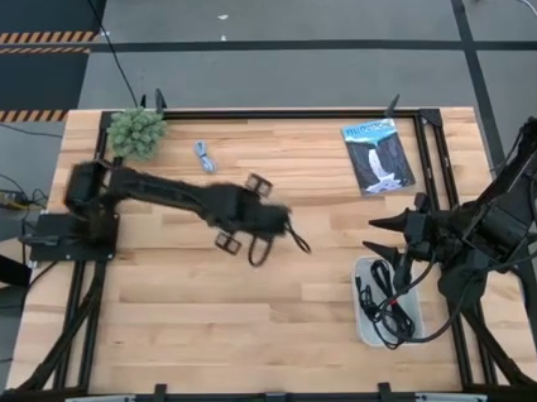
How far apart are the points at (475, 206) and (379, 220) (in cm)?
27.3
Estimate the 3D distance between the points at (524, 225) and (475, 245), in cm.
7.7
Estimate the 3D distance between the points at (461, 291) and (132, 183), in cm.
54.1
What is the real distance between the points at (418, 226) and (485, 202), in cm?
31.1
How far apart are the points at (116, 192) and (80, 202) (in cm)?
7.4
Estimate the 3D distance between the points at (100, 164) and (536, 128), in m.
0.78
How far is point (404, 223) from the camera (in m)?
0.73
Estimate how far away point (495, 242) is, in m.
0.62
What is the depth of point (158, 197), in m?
0.68
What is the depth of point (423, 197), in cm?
72.5
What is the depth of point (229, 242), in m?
0.89
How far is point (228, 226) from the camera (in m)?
0.73
